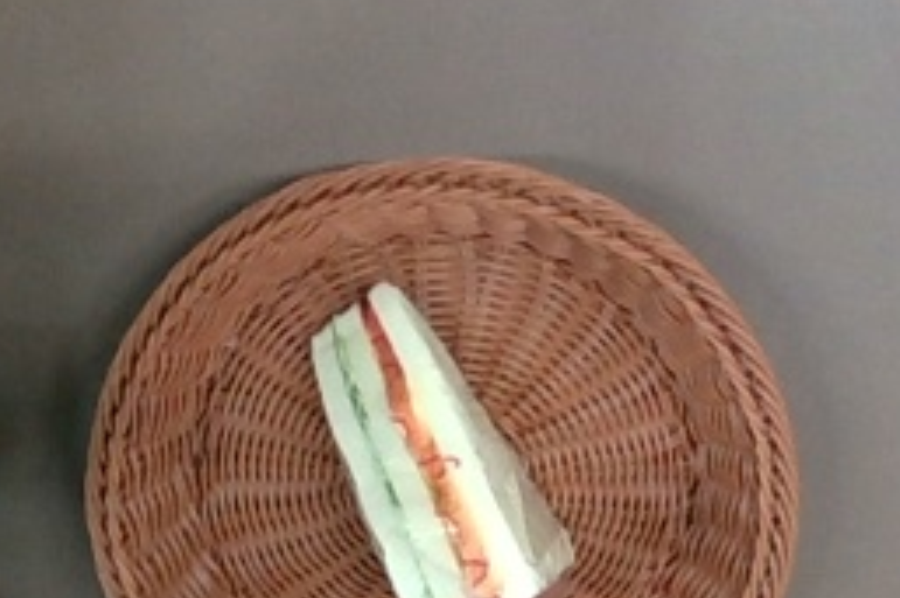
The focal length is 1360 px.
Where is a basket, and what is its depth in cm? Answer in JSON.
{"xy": [218, 568], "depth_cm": 60.8}
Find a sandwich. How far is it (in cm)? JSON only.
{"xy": [439, 473], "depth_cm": 51.4}
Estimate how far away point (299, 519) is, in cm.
60.6
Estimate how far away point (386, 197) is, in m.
0.530
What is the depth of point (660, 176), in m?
0.580
